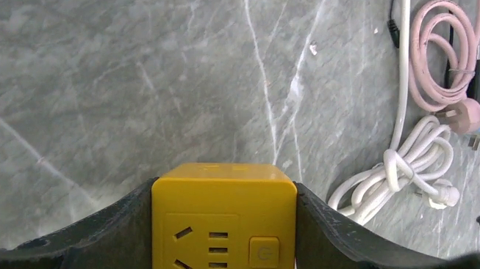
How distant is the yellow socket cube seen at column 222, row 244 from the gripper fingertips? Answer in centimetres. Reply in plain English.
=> Measured from the fingertips, the yellow socket cube seen at column 222, row 244 is 3.1 cm away.
